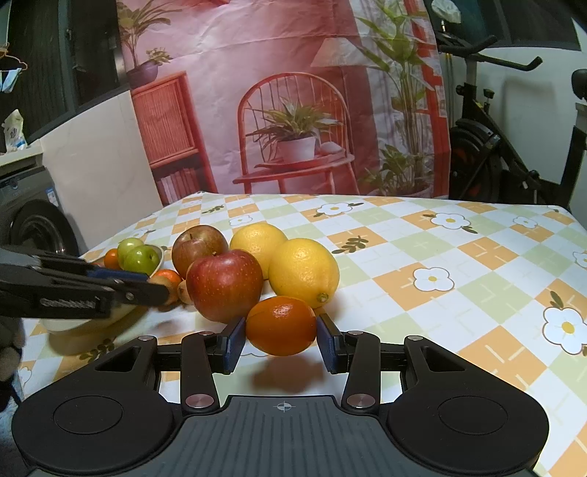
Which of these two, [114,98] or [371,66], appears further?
[114,98]

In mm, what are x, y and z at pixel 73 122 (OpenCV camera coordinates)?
(-1004, -650, 920)

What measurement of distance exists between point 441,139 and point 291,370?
48.08 inches

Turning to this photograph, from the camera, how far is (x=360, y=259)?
27.5cm

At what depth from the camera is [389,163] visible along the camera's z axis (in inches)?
39.59

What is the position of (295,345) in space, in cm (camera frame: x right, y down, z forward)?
(0.7, 4.5, 13.2)

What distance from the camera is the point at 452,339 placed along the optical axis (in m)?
0.16

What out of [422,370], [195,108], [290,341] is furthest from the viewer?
[195,108]

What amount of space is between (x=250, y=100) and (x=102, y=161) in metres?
0.78

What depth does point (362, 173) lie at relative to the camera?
1.01 meters

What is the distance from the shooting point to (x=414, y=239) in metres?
0.29

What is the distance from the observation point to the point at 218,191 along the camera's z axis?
93.9cm

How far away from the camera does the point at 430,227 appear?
305mm

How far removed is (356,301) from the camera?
22.0 centimetres

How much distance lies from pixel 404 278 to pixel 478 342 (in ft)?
0.32

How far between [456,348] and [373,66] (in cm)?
105.7

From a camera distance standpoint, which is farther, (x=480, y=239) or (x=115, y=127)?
(x=115, y=127)

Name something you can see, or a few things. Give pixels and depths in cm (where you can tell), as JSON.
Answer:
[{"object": "flowered checked cloth", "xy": [458, 264], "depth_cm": 22.7}, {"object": "washing machine", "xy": [33, 224]}, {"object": "red apple", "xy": [223, 284], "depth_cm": 19.5}, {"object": "lemon", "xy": [304, 272], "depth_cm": 20.0}]
